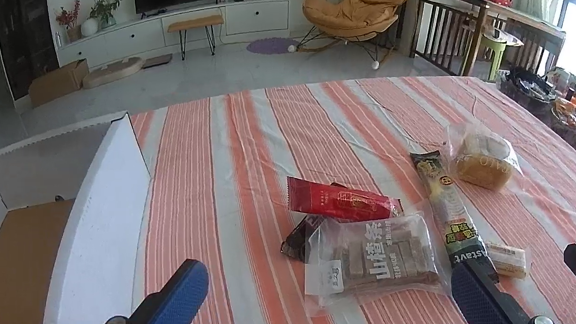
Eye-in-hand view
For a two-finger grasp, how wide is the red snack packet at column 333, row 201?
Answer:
0.03m
